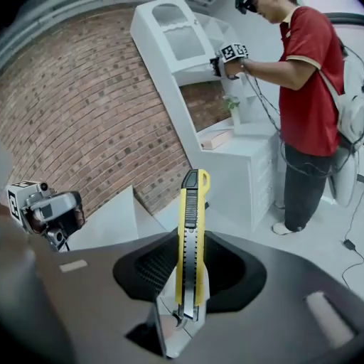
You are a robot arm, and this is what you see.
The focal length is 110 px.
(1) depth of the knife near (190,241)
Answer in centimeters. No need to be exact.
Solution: 11
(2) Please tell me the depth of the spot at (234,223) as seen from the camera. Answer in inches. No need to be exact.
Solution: 37
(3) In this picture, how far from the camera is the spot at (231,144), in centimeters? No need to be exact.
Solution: 58
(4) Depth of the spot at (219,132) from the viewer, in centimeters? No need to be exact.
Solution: 71
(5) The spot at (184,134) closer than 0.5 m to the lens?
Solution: Nope.
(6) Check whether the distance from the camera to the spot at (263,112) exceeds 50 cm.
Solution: Yep.
